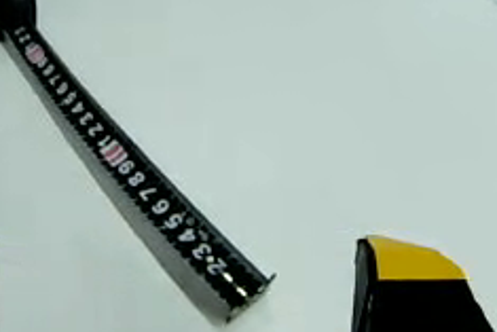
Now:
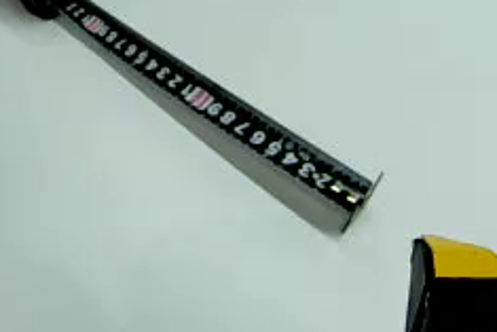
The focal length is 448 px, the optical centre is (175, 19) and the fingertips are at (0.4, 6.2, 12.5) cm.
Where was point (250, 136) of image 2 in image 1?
[154, 203]
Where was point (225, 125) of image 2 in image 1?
[131, 188]
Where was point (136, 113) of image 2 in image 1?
[57, 156]
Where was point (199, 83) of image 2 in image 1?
[117, 136]
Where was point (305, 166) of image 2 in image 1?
[201, 246]
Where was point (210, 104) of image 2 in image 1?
[122, 161]
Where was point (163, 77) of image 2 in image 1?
[86, 123]
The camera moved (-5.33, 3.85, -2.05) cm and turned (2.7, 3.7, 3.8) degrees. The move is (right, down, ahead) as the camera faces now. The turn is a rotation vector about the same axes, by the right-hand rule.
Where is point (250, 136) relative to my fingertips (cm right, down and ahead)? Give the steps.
Same point in image 1: (154, 203)
Lens distortion: significant, but it mostly cancels in the depth
With the camera's turn undone = (154, 203) rotated by (-2.7, -3.7, -3.8) degrees = (137, 231)
Shift in x = 137 − 250 = -113 px
Pixels from centre = 137 − 175 = -38 px
Depth = (focal length × move right − pixels from centre × move ahead) ÷ shift = (448 × (-5.33) − (-38) × (-2.05)) ÷ (-113) = (-2387.84 − 77.9) ÷ (-113) = -2465.74 ÷ (-113) = 21.8 cm
Right of the camera ≈ 3.8 cm
Down from the camera ≈ 5.9 cm
From the fingertips = (right, down, depth) − fingertips = (3.8, 5.9, 21.8) − (0.4, 6.2, 12.5) = (3.4, -0.3, 9.3) cm
If I closed now, would that point be between the fingertips? no
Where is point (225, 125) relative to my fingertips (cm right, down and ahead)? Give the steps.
Same point in image 1: (131, 188)
Lens distortion: small
With the camera's turn undone = (131, 188) rotated by (-2.7, -3.7, -3.8) degrees = (113, 218)
Shift in x = 113 − 225 = -112 px
Pixels from centre = 113 − 175 = -62 px
Depth = (focal length × move right − pixels from centre × move ahead) ÷ shift = (448 × (-5.33) − (-62) × (-2.05)) ÷ (-112) = (-2387.84 − 127.1) ÷ (-112) = -2514.94 ÷ (-112) = 22.5 cm
Right of the camera ≈ 2.5 cm
Down from the camera ≈ 5.5 cm
From the fingertips = (right, down, depth) − fingertips = (2.5, 5.5, 22.5) − (0.4, 6.2, 12.5) = (2.1, -0.7, 10.0) cm
If I closed now, would that point be between the fingertips? no
